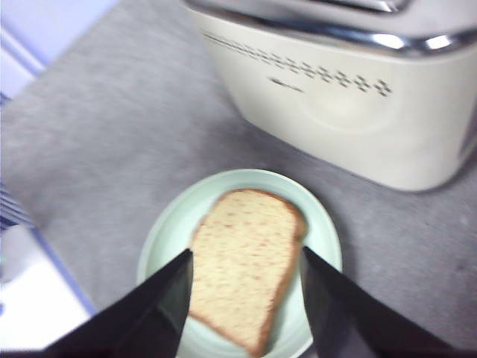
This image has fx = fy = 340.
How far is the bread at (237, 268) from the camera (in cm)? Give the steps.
True size ≈ 14.1 cm
Endpoints: (216, 330), (265, 191)
Size in pixels = √((265 - 216)² + (330 - 191)²) = 147 px
Distance from the camera = focal length × true size / size in pixels = 340 × 14.1 / 147 = 32.6 cm
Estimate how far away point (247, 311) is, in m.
0.301
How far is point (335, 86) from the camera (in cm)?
23.6
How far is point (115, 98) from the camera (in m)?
0.553
